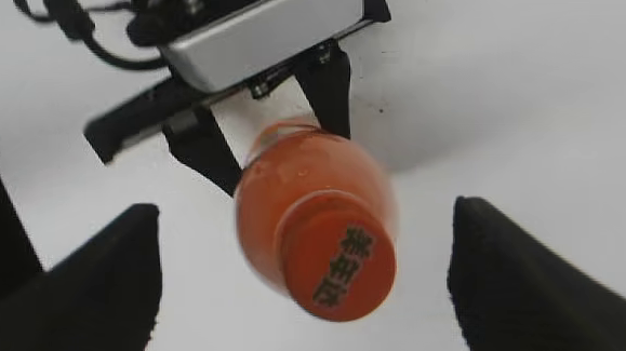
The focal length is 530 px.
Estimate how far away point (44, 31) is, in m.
0.358
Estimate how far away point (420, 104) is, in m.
0.382
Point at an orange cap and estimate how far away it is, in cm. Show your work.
Position in the image: (337, 251)
Edges: (330, 194), (346, 321)
Span in the image = √((346 - 330)² + (321 - 194)²) = 128 px
Physical span ≈ 3.3 cm
Depth = focal length × physical span / span in the image = 530 × 3.3 / 128 = 13.7 cm
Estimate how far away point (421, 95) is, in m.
0.381
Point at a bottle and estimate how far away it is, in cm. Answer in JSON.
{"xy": [316, 207], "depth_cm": 14.0}
